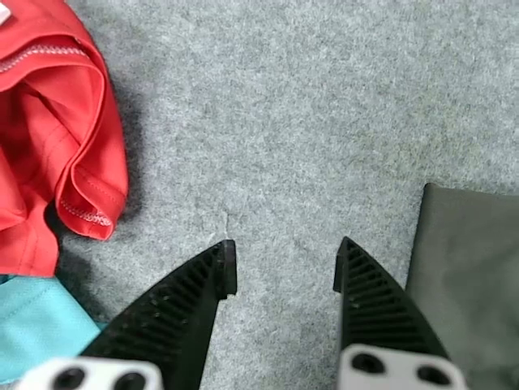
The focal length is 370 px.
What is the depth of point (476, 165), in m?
0.253
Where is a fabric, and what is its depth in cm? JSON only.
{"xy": [464, 272], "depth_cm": 26.0}
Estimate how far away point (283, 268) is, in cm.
25.0
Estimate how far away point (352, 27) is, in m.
0.238
